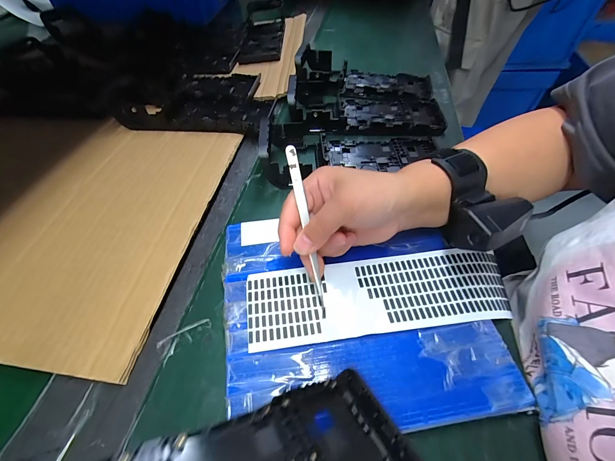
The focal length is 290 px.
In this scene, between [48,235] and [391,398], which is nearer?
[391,398]

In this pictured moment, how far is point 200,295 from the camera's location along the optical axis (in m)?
0.249

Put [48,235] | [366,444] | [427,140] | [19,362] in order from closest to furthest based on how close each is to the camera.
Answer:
[366,444], [19,362], [48,235], [427,140]

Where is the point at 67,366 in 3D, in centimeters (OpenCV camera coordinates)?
(-17.7, 10.0, 21.2)

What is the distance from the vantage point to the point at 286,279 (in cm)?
24.5

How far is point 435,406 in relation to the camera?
18.9 centimetres

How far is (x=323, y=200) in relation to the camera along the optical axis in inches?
9.08

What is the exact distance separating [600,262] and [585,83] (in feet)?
0.557

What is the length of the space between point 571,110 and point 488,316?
0.649ft

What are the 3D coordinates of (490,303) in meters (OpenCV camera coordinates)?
(0.151, 0.060, 0.237)

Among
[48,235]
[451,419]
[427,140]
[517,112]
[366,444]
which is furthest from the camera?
[517,112]

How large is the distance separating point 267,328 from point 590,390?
19.7 centimetres

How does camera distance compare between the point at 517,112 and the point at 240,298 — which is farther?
the point at 517,112

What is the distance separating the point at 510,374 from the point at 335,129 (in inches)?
12.74

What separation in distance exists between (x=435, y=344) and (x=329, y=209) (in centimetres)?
12.8

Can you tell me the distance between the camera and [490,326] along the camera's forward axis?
0.223 m

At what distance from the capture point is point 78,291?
0.243m

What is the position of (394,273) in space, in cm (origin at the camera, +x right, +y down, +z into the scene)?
(7.5, 3.7, 24.8)

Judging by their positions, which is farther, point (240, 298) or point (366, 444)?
point (240, 298)

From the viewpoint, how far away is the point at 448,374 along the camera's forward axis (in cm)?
20.2

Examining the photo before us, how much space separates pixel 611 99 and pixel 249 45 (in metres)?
0.555

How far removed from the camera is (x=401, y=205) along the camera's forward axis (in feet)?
0.734

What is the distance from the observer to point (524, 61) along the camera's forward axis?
117.1cm
